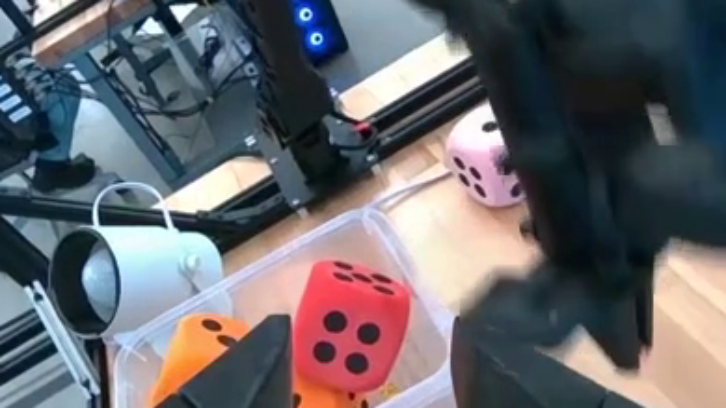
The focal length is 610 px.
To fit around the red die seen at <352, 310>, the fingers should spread 80 millimeters.
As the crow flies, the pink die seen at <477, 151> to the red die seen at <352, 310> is 251 millimeters.
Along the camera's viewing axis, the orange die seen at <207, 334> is 472 millimeters out.
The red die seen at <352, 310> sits 442 millimeters from the camera.
